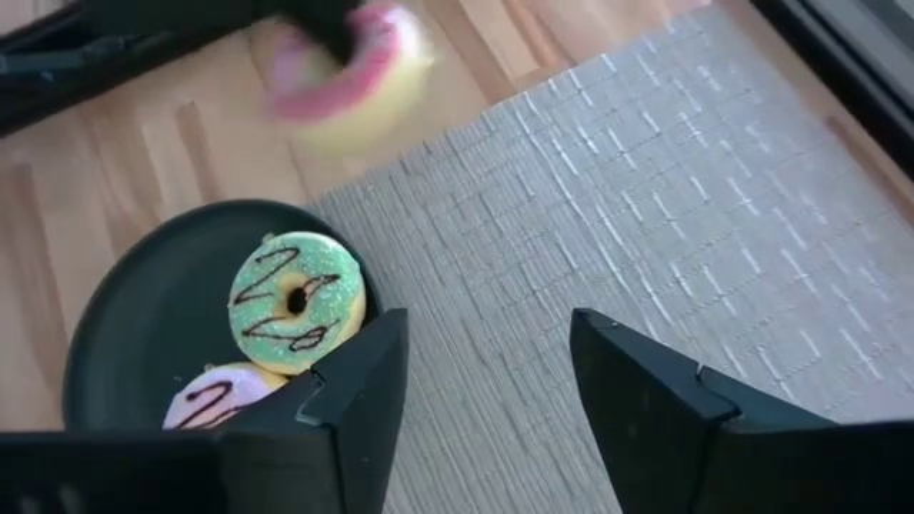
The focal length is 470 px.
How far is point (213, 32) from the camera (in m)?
0.36
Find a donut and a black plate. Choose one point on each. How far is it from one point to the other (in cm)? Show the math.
Donut: at (296, 299), depth ≈ 27.9 cm
Black plate: at (153, 333), depth ≈ 29.6 cm
Difference in the image plane ≈ 10.1 cm
Depth difference = 29.6 − 27.9 = 1.7 cm
Distance = √(difference in the image plane² + depth difference²) = √(10.1² + 1.7²) = 10.2 cm
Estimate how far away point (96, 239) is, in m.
0.33
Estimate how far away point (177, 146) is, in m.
0.34
